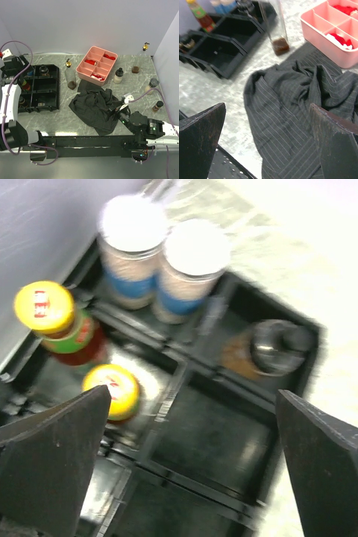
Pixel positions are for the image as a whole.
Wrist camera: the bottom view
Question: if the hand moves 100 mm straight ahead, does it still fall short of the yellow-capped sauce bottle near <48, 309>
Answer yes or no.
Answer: No

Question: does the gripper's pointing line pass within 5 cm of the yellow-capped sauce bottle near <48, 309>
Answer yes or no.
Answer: No

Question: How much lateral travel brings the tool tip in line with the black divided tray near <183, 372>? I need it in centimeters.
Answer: 1.8 cm to the left

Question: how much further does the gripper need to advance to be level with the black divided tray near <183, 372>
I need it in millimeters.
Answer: 107 mm

